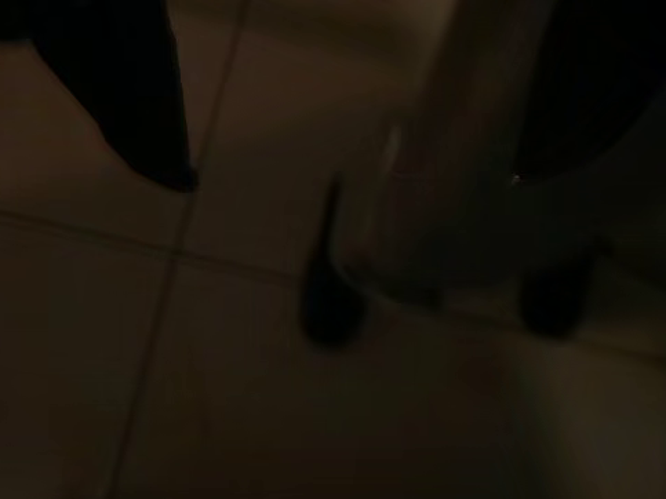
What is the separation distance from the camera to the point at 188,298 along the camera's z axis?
556 millimetres

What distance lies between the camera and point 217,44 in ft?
1.920

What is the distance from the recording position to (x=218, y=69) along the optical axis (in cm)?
58.2

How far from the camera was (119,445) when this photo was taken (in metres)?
0.530

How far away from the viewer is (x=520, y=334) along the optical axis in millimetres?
572

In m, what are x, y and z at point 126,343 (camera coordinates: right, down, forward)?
(-0.212, 0.096, 0.546)

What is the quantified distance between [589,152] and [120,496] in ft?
1.836

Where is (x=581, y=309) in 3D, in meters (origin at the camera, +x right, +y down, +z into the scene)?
(0.261, 0.063, 0.580)

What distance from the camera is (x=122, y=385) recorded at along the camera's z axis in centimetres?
54.0

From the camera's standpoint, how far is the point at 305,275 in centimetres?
57.0

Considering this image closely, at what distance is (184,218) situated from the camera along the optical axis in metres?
0.564

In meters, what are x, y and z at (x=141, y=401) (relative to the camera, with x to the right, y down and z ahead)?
(-0.194, 0.153, 0.540)

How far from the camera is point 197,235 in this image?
0.563 metres
